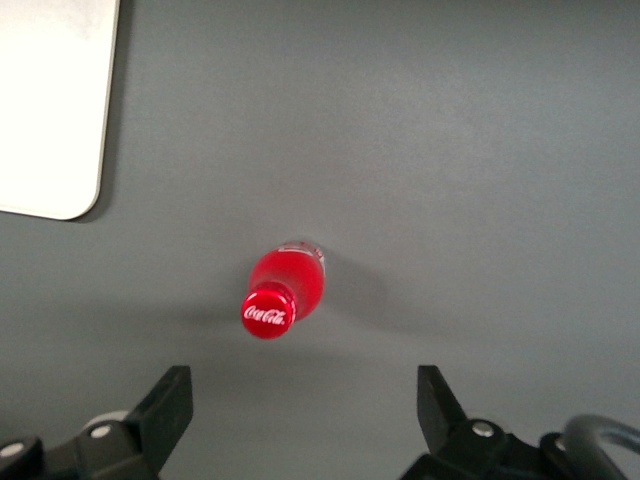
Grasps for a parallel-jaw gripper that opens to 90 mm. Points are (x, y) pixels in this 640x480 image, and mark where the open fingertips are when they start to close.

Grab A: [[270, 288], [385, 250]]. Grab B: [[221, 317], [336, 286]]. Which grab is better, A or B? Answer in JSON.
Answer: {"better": "B", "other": "finger_hits_object"}

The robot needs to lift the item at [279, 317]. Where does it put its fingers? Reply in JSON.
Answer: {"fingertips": [[241, 263], [322, 314]]}

